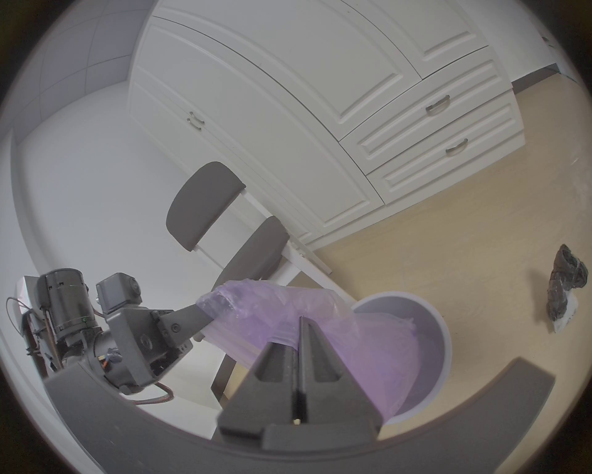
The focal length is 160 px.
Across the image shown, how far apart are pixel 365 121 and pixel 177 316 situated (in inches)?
27.72

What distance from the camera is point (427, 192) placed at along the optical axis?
1.917 ft

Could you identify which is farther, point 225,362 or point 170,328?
point 225,362

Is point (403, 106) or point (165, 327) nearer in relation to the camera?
point (165, 327)

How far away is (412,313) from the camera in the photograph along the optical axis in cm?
24.2

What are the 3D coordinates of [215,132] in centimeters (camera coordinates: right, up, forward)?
(-40.5, 52.6, 66.3)

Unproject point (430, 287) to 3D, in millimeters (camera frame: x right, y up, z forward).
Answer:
(414, -155, 390)

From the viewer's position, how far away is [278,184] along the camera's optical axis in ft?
2.61

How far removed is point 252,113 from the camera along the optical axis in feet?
1.85

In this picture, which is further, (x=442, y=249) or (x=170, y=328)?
(x=442, y=249)

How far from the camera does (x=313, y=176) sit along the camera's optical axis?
71.3cm

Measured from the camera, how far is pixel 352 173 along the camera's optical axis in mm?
643

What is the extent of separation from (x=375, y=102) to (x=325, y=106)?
7.14 inches

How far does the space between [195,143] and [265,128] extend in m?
0.46

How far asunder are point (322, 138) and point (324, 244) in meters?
0.64

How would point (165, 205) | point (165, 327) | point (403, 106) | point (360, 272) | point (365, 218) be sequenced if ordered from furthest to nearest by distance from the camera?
point (165, 205) → point (365, 218) → point (360, 272) → point (403, 106) → point (165, 327)

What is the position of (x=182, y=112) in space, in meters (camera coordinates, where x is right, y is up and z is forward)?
(-0.611, 0.668, 0.601)

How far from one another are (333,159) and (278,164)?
0.26m

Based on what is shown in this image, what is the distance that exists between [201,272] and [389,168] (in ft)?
3.92

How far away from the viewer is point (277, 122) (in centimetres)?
57.3

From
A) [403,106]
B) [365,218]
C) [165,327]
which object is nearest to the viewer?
[165,327]

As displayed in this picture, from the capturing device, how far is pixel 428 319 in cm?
19.6

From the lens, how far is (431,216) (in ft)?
1.76
